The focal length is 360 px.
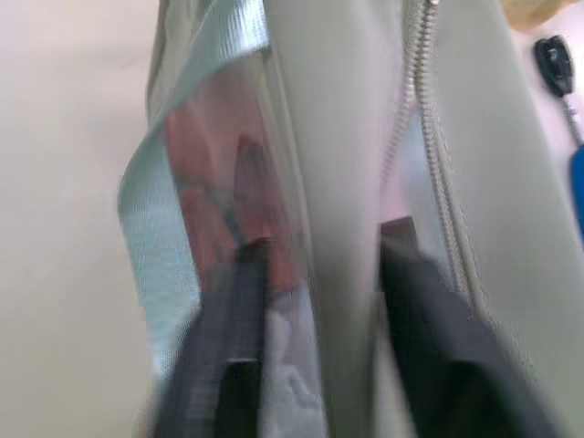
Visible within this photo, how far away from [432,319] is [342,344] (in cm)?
2.0

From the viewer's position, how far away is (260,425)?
0.210ft

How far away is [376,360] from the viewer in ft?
0.243

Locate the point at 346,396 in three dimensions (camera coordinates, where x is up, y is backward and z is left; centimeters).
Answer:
(-3.7, -7.4, -1.2)

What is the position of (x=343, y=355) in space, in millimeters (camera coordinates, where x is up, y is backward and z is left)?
(-28, -74, -12)

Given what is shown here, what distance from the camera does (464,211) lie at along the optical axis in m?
0.096

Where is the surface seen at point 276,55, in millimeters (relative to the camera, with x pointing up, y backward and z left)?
(37, -82, 3)

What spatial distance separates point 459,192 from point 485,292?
2.8 centimetres

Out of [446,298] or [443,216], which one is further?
[443,216]

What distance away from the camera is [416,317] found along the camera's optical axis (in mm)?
65

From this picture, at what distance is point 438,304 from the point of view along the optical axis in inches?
2.56

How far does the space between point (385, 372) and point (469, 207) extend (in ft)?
0.166

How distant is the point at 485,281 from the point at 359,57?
0.219ft

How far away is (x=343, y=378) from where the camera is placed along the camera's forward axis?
7.4 cm

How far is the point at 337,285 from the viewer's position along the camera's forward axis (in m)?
0.074

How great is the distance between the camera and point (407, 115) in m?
0.093

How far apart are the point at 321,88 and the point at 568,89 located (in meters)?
0.437

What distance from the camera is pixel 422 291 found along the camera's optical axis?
0.221 ft

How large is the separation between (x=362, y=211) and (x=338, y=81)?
0.029m
